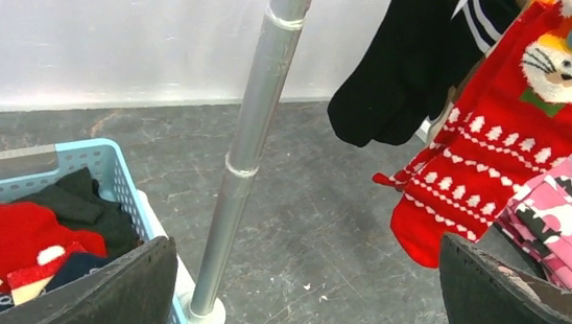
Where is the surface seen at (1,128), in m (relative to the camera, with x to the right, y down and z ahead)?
(-0.376, -0.044, 0.620)

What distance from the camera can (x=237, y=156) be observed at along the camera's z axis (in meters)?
0.311

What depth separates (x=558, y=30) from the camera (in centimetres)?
29.1

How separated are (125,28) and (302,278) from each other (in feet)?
1.381

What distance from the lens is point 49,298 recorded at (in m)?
0.093

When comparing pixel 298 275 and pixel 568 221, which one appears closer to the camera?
pixel 298 275

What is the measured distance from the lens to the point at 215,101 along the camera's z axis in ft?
2.511

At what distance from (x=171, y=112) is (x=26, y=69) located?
0.655ft

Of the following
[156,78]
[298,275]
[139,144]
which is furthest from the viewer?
[156,78]

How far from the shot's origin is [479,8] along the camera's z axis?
1.514 feet

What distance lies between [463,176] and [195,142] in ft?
1.391

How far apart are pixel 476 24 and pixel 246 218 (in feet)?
1.205

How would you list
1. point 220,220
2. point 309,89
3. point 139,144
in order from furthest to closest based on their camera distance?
point 309,89, point 139,144, point 220,220

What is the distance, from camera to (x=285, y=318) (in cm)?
52.9

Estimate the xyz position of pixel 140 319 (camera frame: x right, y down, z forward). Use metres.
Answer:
(-0.037, 0.040, 0.116)

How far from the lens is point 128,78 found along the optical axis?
0.706 m

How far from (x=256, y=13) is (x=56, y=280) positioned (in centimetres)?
47.3

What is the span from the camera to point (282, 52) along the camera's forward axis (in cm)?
25.6

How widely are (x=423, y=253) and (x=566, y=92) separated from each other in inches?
7.80

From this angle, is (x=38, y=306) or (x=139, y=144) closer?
(x=38, y=306)

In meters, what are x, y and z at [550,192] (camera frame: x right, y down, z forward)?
(0.436, 0.051, 0.714)

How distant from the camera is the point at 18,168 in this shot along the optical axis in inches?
19.87
